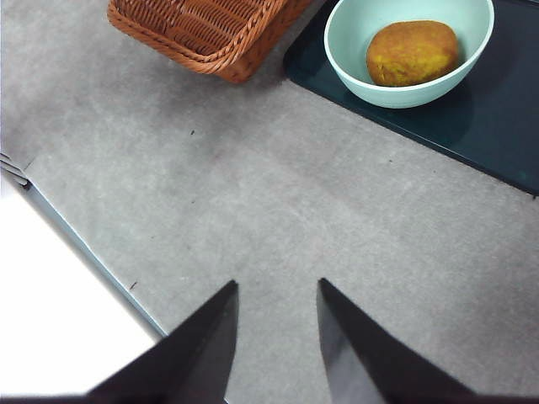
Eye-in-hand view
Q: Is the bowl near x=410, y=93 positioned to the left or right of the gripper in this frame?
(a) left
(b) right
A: (b) right
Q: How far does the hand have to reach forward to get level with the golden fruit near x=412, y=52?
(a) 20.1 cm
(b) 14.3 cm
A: (a) 20.1 cm
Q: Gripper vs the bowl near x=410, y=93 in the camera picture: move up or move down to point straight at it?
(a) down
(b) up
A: (b) up
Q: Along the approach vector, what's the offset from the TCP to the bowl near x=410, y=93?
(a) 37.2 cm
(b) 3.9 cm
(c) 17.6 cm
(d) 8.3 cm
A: (c) 17.6 cm
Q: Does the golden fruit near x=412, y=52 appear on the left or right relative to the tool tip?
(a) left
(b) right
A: (b) right
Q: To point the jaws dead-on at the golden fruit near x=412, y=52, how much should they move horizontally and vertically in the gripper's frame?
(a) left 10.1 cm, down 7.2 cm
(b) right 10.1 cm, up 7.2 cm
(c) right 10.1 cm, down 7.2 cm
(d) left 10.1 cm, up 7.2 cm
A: (b) right 10.1 cm, up 7.2 cm
